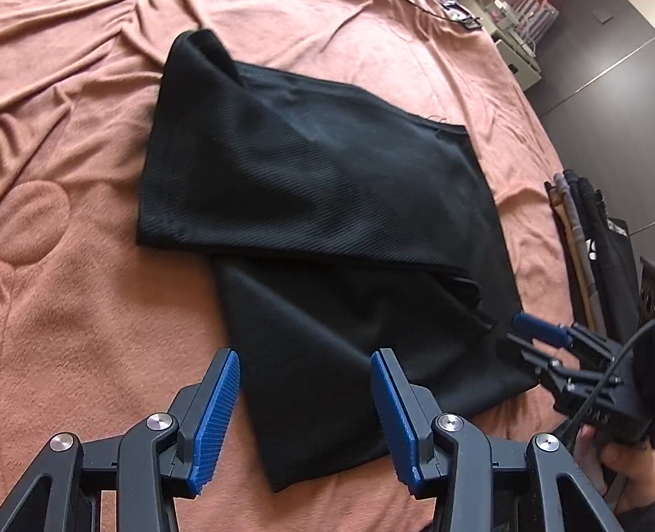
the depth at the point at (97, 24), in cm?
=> 18.6cm
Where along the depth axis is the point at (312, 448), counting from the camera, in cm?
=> 16.1cm
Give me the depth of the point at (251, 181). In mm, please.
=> 180mm
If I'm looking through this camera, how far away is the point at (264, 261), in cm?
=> 18.6cm
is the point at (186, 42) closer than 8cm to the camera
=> No
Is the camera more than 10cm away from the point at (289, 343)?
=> Yes
